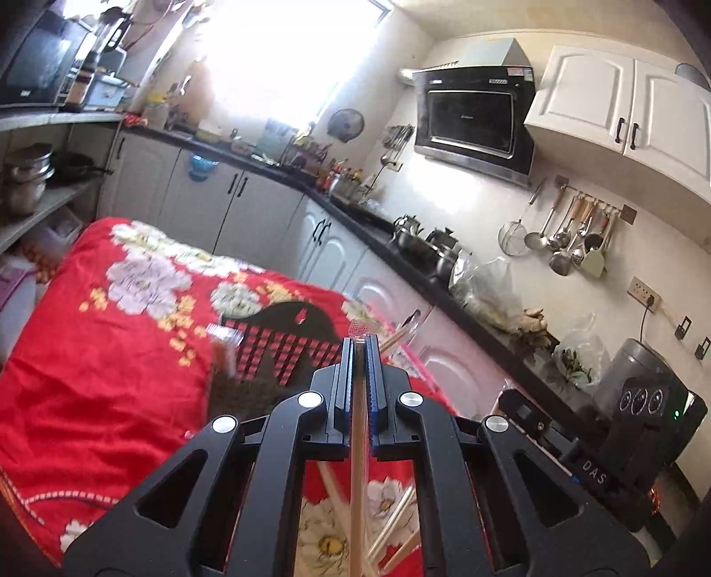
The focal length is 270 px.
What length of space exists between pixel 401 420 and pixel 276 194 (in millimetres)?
1665

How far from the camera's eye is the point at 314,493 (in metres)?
0.238

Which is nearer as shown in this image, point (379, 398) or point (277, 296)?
point (379, 398)

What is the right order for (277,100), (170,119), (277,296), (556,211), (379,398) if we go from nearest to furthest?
(379,398), (277,296), (556,211), (170,119), (277,100)

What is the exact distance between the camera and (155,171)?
3.701ft

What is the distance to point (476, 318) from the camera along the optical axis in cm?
61.3

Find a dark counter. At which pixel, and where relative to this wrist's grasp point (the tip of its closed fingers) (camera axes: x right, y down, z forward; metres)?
(290, 181), offset (-0.393, -0.656, 1.429)

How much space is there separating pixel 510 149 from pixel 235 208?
5.019 ft

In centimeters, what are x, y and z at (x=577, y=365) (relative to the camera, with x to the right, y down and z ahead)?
(66.1, 24.6, 58.6)

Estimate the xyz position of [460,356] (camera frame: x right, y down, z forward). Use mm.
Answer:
(265, 185, 636)

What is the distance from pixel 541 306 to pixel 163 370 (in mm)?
1227

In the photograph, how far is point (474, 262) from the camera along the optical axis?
70.2cm

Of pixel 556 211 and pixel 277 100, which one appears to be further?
pixel 277 100

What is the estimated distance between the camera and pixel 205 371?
0.315 meters

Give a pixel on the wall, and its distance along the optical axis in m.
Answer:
(537, 268), 0.990 m

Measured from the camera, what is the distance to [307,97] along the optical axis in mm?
1835

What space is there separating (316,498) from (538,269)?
1162mm

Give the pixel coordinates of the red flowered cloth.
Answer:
[102, 377]

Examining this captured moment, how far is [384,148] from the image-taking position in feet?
6.728

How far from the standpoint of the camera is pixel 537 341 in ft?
2.246
